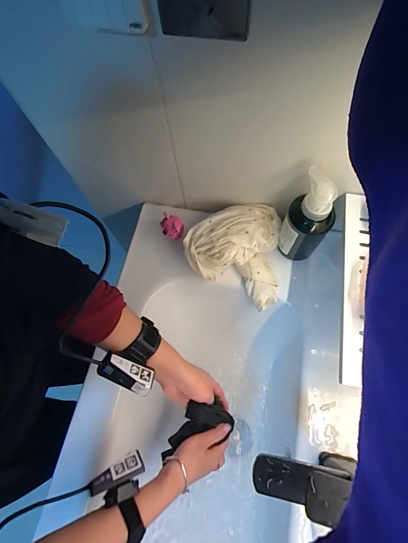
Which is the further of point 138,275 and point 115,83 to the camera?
point 138,275

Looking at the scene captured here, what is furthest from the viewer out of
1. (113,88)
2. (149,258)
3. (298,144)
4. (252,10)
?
(149,258)

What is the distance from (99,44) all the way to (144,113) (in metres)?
0.094

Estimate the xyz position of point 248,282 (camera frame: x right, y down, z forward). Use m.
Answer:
(0.080, 0.018, 0.547)

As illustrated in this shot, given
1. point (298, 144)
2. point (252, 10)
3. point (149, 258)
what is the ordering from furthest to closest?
point (149, 258)
point (298, 144)
point (252, 10)

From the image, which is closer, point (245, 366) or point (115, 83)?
point (115, 83)

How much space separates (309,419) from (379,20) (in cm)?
49.8

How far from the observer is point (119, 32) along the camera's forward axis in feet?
1.003

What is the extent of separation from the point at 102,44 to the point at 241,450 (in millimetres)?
664

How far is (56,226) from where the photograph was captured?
0.912 feet

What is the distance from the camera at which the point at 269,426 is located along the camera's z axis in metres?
0.595

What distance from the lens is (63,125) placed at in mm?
459

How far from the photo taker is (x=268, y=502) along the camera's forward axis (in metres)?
0.541

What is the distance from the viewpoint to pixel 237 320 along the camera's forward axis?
2.002 feet

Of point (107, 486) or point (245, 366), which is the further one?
point (245, 366)

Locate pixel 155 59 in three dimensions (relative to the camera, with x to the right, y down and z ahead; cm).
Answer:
(-5.3, -23.6, 32.9)

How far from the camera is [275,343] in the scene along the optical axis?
60.6cm

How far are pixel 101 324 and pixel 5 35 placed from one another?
355 millimetres

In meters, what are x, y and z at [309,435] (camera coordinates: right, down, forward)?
(0.163, 0.252, 0.486)

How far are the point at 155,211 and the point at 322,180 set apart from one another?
339mm

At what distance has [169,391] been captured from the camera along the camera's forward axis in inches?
18.75

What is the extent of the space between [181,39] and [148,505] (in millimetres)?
548

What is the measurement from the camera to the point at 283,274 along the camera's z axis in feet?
1.893
